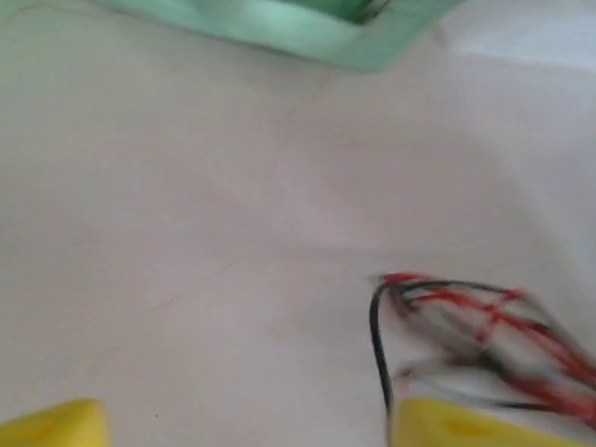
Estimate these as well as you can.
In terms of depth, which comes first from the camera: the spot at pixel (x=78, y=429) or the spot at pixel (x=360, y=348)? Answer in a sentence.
Comparing the spot at pixel (x=78, y=429) with the spot at pixel (x=360, y=348), the nearer to the camera is the spot at pixel (x=78, y=429).
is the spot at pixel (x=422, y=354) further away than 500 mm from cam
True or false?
False.
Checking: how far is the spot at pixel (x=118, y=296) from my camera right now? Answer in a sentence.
As far as I can tell, the spot at pixel (x=118, y=296) is 261 mm from the camera.
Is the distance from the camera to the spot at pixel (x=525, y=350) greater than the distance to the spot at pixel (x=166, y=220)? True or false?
True.
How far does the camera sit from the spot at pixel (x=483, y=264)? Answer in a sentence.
The scene depth at the spot at pixel (x=483, y=264) is 404 mm.
